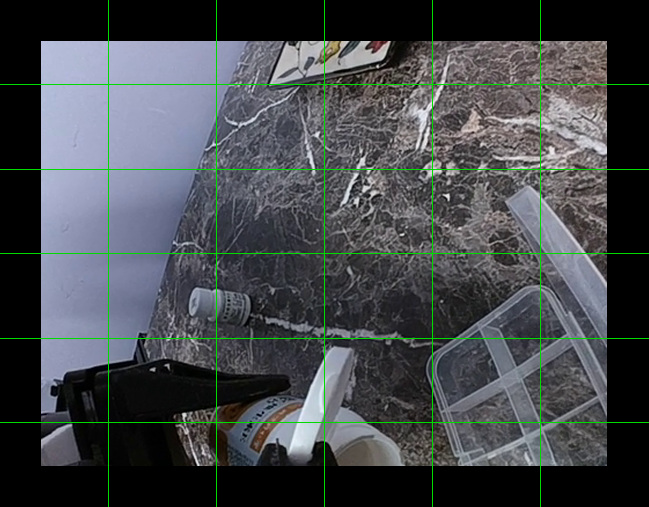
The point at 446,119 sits 219 millimetres from the camera.
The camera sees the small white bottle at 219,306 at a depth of 327 millimetres.
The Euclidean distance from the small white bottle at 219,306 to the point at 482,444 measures 239 millimetres.
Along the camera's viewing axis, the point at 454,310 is 185 millimetres out.
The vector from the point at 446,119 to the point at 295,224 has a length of 154 millimetres.
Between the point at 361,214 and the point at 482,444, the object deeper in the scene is the point at 361,214.
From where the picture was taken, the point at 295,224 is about 326 millimetres away.
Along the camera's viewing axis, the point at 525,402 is 142 millimetres out.
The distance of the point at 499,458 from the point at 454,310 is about 74 millimetres.
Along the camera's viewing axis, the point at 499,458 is 142 millimetres out.
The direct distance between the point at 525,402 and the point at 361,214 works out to 159 millimetres.
